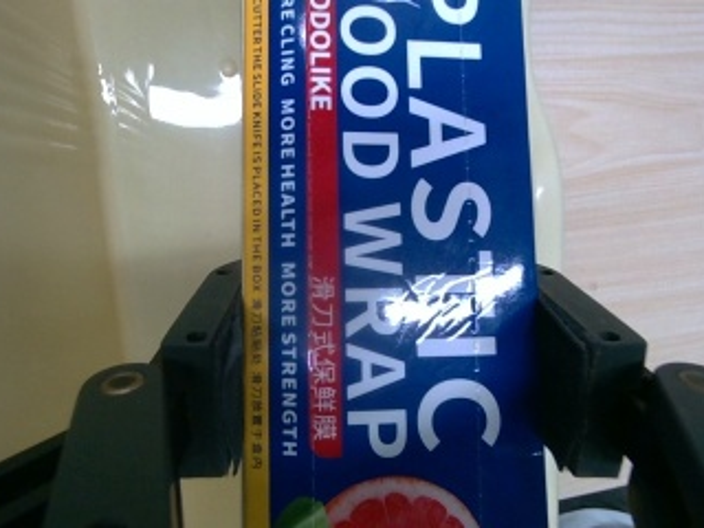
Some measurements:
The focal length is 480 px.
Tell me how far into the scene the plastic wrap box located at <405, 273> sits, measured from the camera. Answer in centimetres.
Its depth is about 9 centimetres.
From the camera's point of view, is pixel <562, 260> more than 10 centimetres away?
Yes.
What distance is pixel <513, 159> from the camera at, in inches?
Roughly 4 inches.
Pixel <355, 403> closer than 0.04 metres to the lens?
No.
